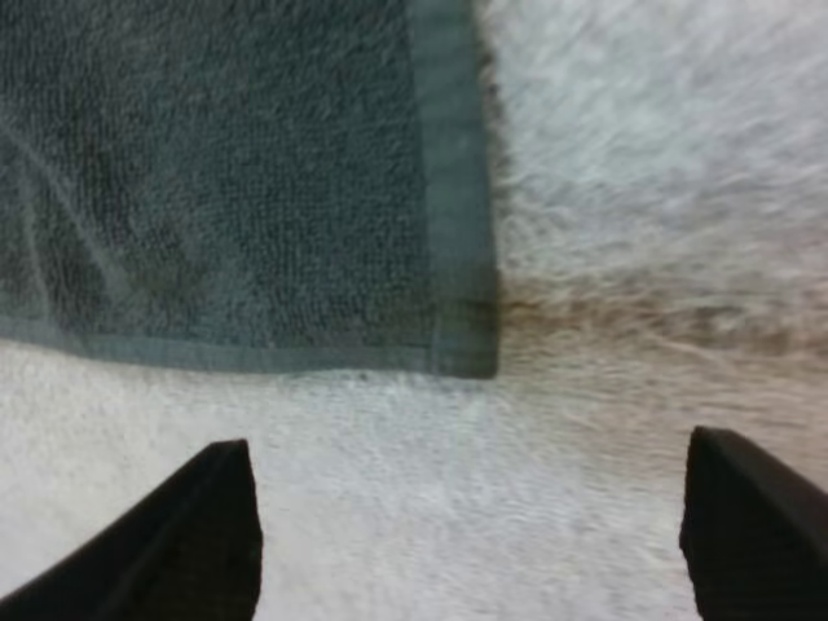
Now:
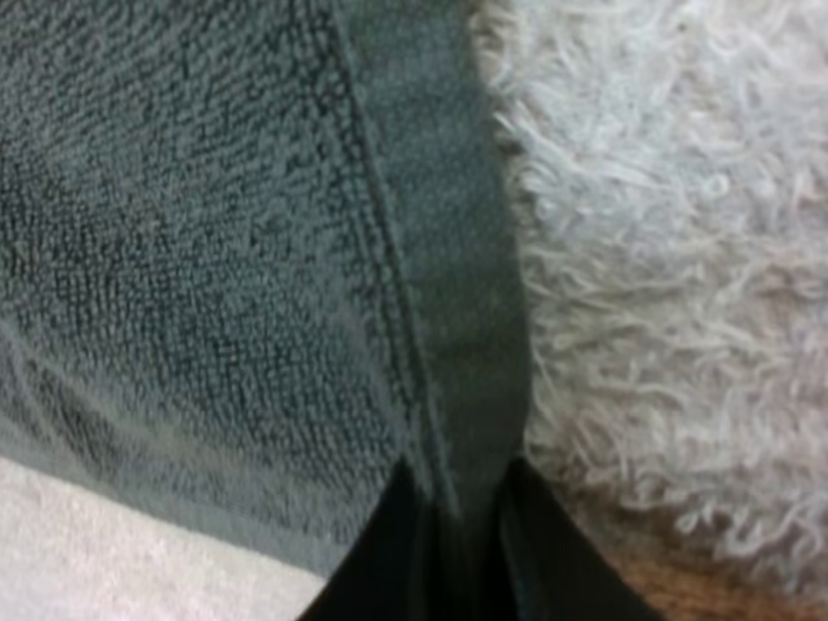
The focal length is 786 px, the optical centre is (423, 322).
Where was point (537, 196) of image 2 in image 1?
[500, 89]
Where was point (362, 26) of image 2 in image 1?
out of view
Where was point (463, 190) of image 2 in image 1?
[453, 83]
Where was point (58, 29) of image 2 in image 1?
out of view
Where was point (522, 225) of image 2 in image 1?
[485, 112]
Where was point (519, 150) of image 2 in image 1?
[492, 61]
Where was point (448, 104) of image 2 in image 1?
[452, 26]
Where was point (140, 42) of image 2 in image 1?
out of view
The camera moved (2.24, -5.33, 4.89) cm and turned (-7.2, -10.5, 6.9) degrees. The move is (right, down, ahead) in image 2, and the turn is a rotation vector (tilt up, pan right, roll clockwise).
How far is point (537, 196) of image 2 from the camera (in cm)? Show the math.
In image 1: (500, 89)
Lens distortion: small
Corrected for the turn = (500, 89) rotated by (7.2, 10.5, -6.9) degrees = (619, -51)
Parallax in y = -51 - 196 = -247 px
Pixels from centre = -51 - 322 = -373 px
Depth = (focal length * move down - pixels from centre * move ahead) / parallax = (786 * (-5.33) - (-373) * 4.89) / (-247) = (-4189.38 - (-1823.97)) / (-247) = -2365.41 / (-247) = 9.6 cm
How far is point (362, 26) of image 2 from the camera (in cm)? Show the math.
In image 1: out of view, so can't triangulate
Depth by eye ≈ 9.6 cm
